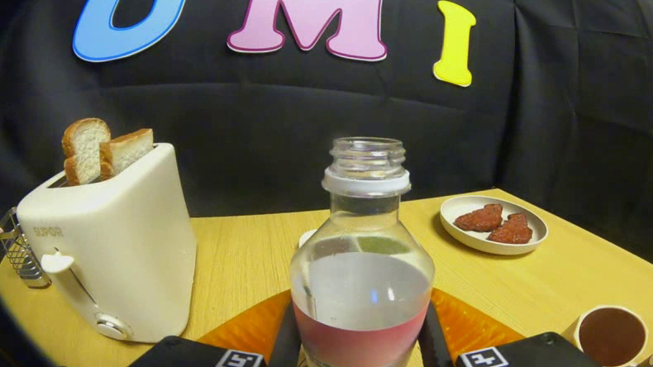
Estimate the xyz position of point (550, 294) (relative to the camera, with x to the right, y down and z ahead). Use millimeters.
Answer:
(277, 169, 229)

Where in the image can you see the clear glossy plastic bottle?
[361,284]

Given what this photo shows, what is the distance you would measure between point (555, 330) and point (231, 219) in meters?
0.496

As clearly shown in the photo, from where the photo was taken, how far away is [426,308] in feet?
0.311

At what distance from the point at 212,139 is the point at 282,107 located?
15.3cm

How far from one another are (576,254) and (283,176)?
1.964ft

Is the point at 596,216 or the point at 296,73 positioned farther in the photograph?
the point at 596,216

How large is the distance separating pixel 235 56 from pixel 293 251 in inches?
16.07

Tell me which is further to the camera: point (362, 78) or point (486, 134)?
point (486, 134)

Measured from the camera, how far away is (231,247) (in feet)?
1.154

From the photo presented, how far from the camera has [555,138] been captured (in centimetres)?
69.8

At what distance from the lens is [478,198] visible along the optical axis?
0.488 m

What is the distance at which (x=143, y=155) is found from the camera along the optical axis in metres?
0.230

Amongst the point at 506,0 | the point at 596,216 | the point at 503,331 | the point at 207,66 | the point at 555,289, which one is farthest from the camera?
the point at 506,0

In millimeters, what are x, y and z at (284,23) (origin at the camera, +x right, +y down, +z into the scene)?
(-97, -364, 451)

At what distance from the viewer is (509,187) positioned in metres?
0.883

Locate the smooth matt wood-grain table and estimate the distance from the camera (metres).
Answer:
(555, 276), 0.261 metres

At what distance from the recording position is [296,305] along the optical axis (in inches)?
3.97

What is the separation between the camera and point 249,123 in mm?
497

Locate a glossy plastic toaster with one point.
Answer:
(113, 251)
